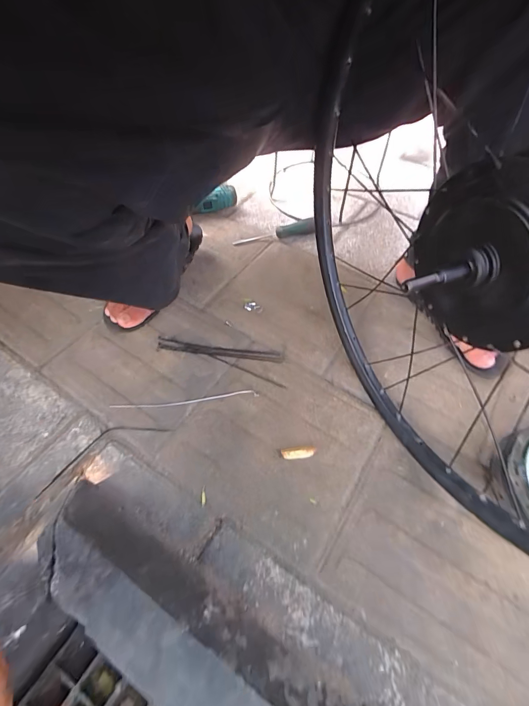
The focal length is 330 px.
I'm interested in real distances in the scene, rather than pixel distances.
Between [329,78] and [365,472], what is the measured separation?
1.604 feet

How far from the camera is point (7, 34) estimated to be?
0.205m

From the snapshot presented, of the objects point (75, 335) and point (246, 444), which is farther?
point (75, 335)

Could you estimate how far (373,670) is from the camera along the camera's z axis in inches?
13.55

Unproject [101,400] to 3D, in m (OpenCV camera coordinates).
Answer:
(-0.250, 0.072, 0.509)

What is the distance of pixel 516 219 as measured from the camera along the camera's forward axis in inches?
9.33

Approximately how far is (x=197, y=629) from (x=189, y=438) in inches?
8.59

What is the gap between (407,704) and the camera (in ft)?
1.088

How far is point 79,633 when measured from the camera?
1.352 feet

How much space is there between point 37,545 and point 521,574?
55.5 centimetres

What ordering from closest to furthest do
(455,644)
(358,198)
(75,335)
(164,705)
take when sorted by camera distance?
1. (164,705)
2. (455,644)
3. (75,335)
4. (358,198)

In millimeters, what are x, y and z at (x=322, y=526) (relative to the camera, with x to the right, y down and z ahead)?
(74, 220, 421)

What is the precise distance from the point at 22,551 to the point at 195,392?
0.883 feet

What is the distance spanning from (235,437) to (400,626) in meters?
0.287

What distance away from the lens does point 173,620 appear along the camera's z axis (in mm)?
324

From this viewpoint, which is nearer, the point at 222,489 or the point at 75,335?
the point at 222,489

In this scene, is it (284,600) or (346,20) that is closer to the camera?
(346,20)

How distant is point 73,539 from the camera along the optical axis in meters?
0.357

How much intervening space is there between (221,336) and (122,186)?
0.315 m

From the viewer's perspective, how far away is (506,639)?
1.190ft

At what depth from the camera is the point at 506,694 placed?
0.339m

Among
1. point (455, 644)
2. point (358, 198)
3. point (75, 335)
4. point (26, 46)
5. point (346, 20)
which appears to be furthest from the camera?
point (358, 198)

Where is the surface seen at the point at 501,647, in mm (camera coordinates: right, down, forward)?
(256, 317, 358)
